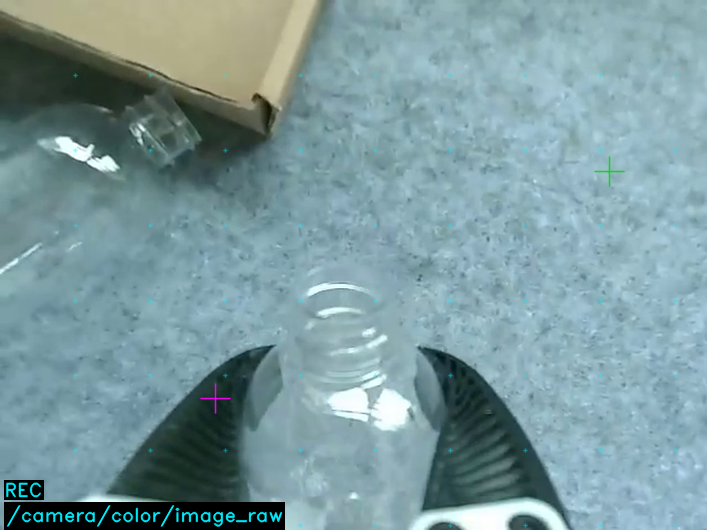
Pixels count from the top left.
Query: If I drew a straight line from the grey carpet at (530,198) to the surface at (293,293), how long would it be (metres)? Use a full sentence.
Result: The distance from the grey carpet at (530,198) to the surface at (293,293) is 0.09 m.
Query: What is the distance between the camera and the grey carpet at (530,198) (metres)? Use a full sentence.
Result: From the viewpoint of this photo, the grey carpet at (530,198) is 0.18 m away.
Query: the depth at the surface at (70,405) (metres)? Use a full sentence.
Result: The camera sees the surface at (70,405) at a depth of 0.16 m.
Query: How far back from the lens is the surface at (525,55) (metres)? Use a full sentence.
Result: The surface at (525,55) has a depth from the camera of 0.18 m.
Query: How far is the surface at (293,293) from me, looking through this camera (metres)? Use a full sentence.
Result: The range from the camera to the surface at (293,293) is 0.17 m.
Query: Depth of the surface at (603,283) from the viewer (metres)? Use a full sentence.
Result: The surface at (603,283) appears at a camera distance of 0.19 m.
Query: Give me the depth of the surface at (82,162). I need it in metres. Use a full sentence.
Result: Relative to the camera, the surface at (82,162) sits at a depth of 0.16 m.
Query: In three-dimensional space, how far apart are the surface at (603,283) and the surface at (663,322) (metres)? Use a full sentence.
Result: The vector from the surface at (603,283) to the surface at (663,322) has a length of 0.03 m.
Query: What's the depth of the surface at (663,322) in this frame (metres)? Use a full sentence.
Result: Relative to the camera, the surface at (663,322) sits at a depth of 0.19 m.
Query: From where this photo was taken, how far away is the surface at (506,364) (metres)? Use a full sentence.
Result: The depth of the surface at (506,364) is 0.18 m.
